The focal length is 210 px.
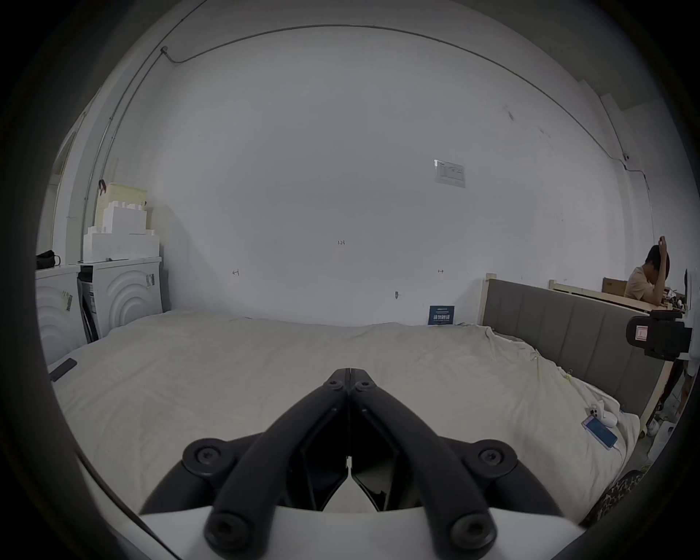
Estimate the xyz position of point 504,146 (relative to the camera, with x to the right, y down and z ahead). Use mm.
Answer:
(1194, -1043, 1084)

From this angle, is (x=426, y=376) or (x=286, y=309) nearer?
(x=426, y=376)

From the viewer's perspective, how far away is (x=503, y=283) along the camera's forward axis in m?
0.95

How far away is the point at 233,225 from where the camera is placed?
111.1 cm

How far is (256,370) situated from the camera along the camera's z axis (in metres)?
0.58

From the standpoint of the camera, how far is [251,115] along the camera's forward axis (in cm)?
101.4

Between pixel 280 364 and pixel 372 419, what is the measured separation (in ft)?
2.19

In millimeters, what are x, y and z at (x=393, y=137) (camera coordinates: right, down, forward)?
(269, -892, 1075)

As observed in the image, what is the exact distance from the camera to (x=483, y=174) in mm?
1113

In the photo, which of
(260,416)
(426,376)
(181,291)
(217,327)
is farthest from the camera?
(181,291)

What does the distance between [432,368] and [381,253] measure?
69.6 cm

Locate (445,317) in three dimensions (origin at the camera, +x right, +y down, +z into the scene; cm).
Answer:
(60.2, 23.7, 121.1)

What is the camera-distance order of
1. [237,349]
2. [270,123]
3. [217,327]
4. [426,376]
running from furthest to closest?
[270,123] > [217,327] > [237,349] > [426,376]

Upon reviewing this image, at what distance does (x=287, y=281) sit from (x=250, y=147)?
91.2 centimetres

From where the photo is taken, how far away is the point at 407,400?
49.4 cm

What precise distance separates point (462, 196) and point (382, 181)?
538 millimetres

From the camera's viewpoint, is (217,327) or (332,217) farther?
(332,217)

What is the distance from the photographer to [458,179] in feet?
3.66

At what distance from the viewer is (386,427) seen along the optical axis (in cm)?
6.1

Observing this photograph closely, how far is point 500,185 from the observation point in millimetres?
1124

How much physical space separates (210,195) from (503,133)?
2.23 m

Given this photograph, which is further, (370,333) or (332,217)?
(332,217)

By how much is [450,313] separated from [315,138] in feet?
4.55
